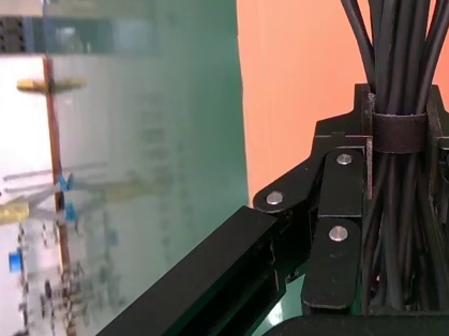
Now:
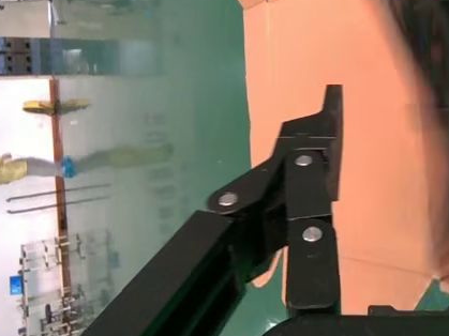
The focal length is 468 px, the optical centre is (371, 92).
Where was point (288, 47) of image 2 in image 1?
[281, 9]
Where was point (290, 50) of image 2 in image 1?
[284, 12]
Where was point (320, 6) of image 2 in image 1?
out of view
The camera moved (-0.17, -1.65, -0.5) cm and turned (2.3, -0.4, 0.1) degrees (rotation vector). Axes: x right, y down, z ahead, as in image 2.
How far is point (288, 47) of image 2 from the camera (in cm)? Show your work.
Match in image 1: (281, 9)
Lens distortion: small
With the camera's turn undone = (281, 9) rotated by (-2.3, 0.4, -0.1) degrees = (285, 28)
Disparity in y = 28 − 47 = -19 px
Pixels from centre = 28 − 92 = -64 px
Depth = (focal length × move down − pixels from centre × move ahead) ÷ disparity = (468 × (-1.65) − (-64) × (-0.5)) ÷ (-19) = (-772.2 − 32) ÷ (-19) = -804.2 ÷ (-19) = 42.3 cm
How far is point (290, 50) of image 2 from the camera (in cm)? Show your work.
Match in image 1: (284, 12)
Lens distortion: small
With the camera's turn undone = (284, 12) rotated by (-2.3, 0.4, -0.1) degrees = (288, 31)
Disparity in y = 31 − 50 = -19 px
Pixels from centre = 31 − 92 = -61 px
Depth = (focal length × move down − pixels from centre × move ahead) ÷ disparity = (468 × (-1.65) − (-61) × (-0.5)) ÷ (-19) = (-772.2 − 30.5) ÷ (-19) = -802.7 ÷ (-19) = 42.2 cm
